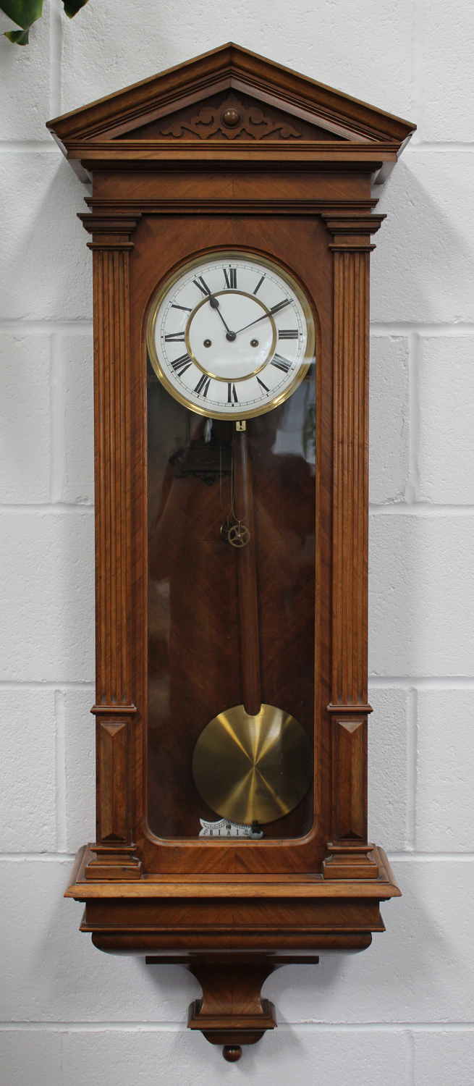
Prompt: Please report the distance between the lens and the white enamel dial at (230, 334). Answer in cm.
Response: Roughly 105.0 cm.

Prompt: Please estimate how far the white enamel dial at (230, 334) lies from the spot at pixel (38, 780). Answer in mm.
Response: Roughly 605 mm.

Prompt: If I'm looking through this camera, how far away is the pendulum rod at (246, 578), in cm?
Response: Roughly 109.2 cm.

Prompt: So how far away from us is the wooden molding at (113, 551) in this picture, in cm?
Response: Roughly 104.2 cm.

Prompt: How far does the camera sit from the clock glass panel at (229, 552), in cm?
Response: Roughly 108.7 cm.

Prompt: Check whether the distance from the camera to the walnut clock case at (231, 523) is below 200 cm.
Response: Yes.

